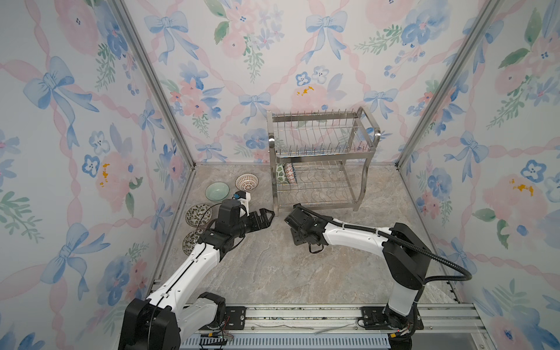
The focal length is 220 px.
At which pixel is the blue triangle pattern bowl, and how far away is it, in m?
(288, 168), 1.037 m
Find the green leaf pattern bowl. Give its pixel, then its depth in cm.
(281, 178), 103.4 cm
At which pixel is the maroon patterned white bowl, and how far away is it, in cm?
(247, 181), 112.8 cm
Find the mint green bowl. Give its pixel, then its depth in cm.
(217, 191), 107.4 cm
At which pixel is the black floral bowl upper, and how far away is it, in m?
(198, 215), 1.002 m
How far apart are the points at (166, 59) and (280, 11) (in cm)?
46.9
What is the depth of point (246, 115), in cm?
104.2
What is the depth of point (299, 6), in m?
0.737
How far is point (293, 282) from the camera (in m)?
0.834
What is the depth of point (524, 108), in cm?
62.2
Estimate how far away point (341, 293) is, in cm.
80.8
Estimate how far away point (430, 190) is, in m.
1.020
